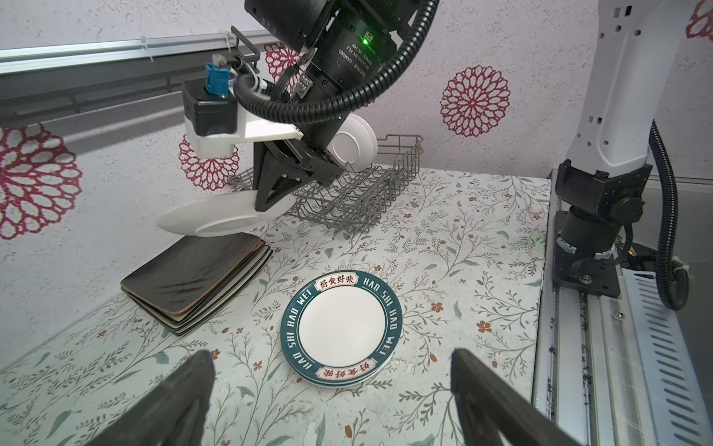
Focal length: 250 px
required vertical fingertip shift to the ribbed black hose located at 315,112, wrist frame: 7 cm up.
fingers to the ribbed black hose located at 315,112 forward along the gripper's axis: 10 cm.
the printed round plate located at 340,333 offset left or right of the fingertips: 1 cm right.
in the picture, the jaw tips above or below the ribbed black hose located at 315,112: Below.
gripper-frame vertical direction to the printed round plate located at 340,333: Down.
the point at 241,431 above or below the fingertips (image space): Below.
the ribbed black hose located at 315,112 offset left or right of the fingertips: 1 cm left.
